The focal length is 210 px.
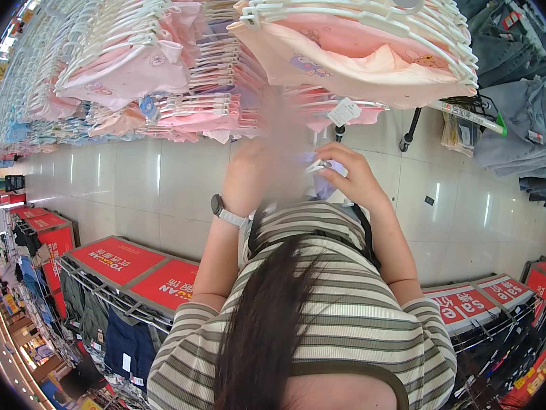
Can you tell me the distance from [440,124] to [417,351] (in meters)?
1.778

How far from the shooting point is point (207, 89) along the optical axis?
1.687 feet

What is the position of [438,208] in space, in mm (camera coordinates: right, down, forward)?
(1304, 36, 1279)

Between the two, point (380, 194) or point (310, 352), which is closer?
point (310, 352)

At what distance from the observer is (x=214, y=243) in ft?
1.071

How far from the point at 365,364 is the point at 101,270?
1.508m

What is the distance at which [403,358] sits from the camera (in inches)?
5.66

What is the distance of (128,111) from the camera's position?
1.720 feet

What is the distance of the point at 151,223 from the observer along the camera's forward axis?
1.617m

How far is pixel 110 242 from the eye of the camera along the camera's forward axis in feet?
4.568

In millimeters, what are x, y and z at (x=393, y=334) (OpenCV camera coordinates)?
(132, 145, 171)

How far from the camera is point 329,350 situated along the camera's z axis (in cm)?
16.0

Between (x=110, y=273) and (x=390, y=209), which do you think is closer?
(x=390, y=209)

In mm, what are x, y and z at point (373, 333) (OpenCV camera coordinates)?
(105, 137, 174)

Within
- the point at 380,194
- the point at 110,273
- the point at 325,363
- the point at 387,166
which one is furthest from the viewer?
the point at 387,166

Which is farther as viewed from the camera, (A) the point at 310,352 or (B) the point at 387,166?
(B) the point at 387,166

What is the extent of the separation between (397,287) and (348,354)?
0.225 m

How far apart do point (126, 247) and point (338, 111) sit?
68.65 inches

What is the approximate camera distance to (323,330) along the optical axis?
0.592 feet

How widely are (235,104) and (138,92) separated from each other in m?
0.255

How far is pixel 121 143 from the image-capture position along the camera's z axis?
1.574 meters

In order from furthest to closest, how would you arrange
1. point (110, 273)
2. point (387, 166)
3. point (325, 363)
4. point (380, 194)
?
point (387, 166), point (110, 273), point (380, 194), point (325, 363)

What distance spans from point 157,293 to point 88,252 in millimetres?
847
